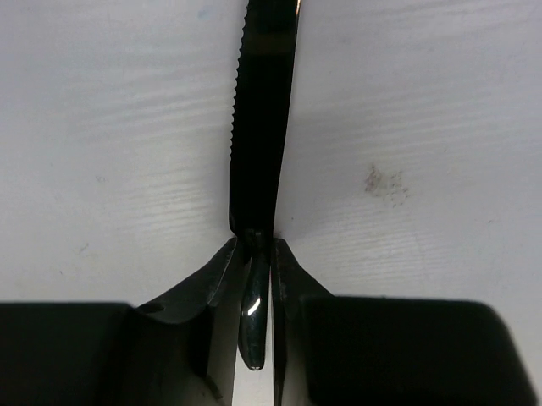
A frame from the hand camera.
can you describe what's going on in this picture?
a dark, shiny knife with a serrated edge is pointing up the frame, with its narrow end between two black gripper fingers. underneath is a plain whitish surface with faint streaks and a small brownish smudge on the right.
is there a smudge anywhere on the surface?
yes, there's a small speckled one on the right side.
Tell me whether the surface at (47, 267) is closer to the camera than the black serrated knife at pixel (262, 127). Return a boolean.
False
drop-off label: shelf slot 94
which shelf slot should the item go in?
shelf slot 94
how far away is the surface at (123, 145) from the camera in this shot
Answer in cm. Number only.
11.9
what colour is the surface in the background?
it's a whitish grey.
